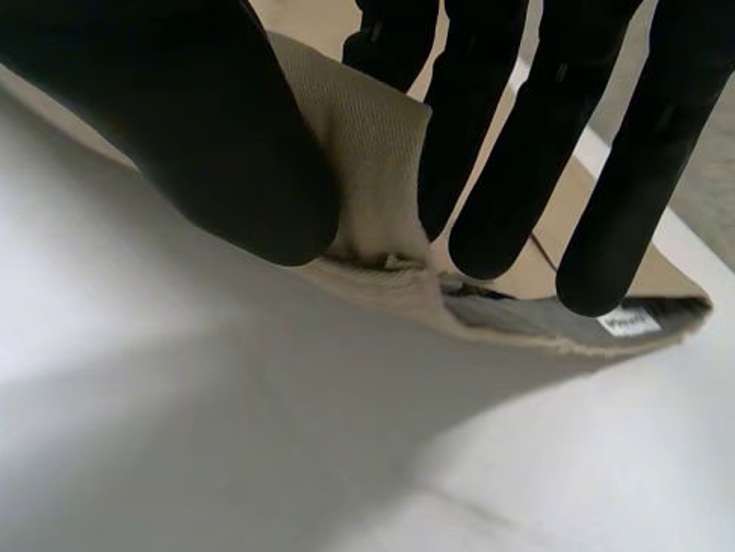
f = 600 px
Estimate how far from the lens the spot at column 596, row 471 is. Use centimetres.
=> 24.6 cm.
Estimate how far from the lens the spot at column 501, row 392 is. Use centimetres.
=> 24.9 cm.
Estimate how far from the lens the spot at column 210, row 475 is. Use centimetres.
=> 16.0 cm.
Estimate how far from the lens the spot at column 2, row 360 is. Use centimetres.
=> 15.4 cm.
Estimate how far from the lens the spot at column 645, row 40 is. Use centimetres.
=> 58.7 cm.
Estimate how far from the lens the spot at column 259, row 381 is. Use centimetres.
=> 19.0 cm.
